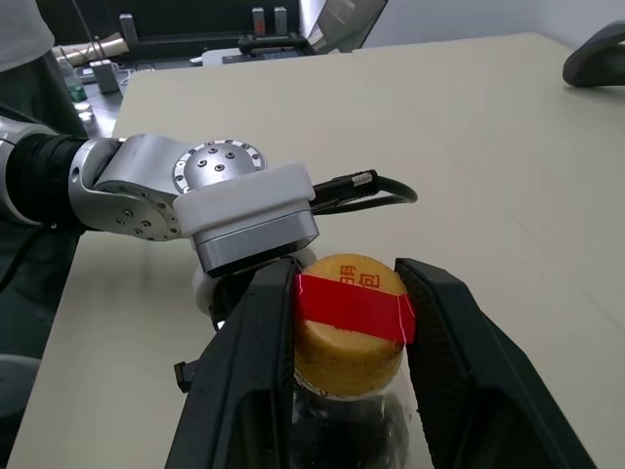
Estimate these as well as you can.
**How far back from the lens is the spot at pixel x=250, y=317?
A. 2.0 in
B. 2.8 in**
B

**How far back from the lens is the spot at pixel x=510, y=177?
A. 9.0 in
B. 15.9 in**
B

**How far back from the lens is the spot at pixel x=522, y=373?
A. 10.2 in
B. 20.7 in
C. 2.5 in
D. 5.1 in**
C

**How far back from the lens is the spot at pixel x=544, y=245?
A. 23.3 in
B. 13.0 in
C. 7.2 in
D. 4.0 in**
B

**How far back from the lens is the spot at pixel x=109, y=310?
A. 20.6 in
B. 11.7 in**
B

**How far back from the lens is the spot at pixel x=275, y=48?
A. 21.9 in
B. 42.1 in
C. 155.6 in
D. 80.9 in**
B

